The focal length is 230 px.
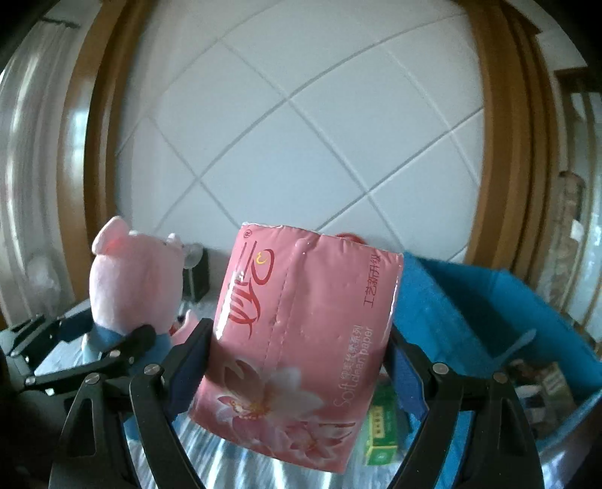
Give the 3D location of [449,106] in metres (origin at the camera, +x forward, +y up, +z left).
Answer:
(0.585, 0.541, -0.552)

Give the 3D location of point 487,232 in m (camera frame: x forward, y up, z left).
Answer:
(0.625, 0.081, -0.675)

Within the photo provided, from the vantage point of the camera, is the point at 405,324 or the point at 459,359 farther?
the point at 405,324

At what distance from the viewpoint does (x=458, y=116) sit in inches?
23.38

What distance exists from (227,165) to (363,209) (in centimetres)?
48.0

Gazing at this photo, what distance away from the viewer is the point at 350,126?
25.83 inches

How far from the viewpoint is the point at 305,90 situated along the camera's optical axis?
0.621 metres

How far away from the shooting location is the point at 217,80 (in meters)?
0.615

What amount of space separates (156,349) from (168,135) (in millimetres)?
849

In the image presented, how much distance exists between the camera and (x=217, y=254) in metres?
0.822

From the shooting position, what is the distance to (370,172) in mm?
701

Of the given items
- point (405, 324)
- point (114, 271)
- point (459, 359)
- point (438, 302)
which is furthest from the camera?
point (405, 324)

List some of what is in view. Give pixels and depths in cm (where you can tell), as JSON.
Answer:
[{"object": "blue fabric bin", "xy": [470, 320]}, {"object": "pink tissue pack", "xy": [301, 331], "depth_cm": 9.2}, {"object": "plush", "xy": [136, 278], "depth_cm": 11.7}, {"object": "green box", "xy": [380, 429], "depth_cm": 32.6}]

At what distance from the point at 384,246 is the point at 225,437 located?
0.780 metres

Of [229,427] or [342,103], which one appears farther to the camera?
[342,103]

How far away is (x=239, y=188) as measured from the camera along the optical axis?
2.440ft

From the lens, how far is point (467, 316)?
0.585m

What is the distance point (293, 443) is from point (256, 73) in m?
0.886
